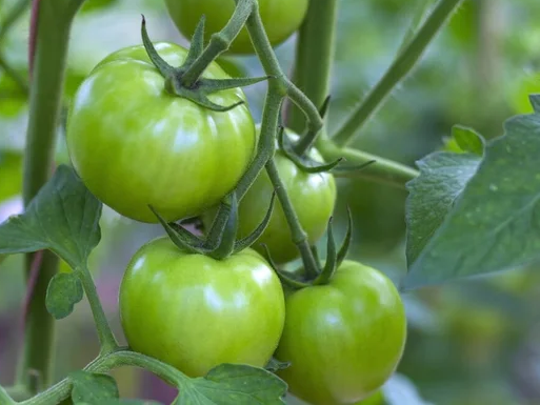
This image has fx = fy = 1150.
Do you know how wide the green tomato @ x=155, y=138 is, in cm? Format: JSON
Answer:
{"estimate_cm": 6.3}
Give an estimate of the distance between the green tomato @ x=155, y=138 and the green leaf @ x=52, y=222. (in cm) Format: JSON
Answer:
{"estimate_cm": 8.0}
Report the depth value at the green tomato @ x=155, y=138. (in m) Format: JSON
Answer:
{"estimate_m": 0.386}
